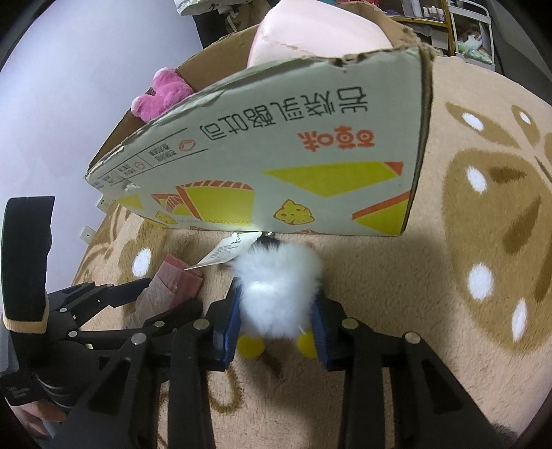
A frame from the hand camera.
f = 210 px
Question: Range to pixel (335, 245) in mm? Leave out the unit.
Answer: 131

Question: Range to pixel (224, 170) in mm? Leave out the unit.
Answer: 92

Question: Range to pixel (358, 191) in mm? Leave out the unit.
Answer: 87

Question: Range to pixel (125, 165) in mm? Leave out the unit.
Answer: 97

Question: Range to pixel (410, 318) in mm? Leave out the unit.
Answer: 92

Question: Range to pixel (132, 176) in mm? Leave out the unit.
Answer: 109

Question: Depth estimate for pixel (415, 304), please. Use mm. Leave out the unit.
Answer: 94

Question: need distance pixel (224, 170) to pixel (410, 318)
Use mm. Leave out the unit.
Answer: 123

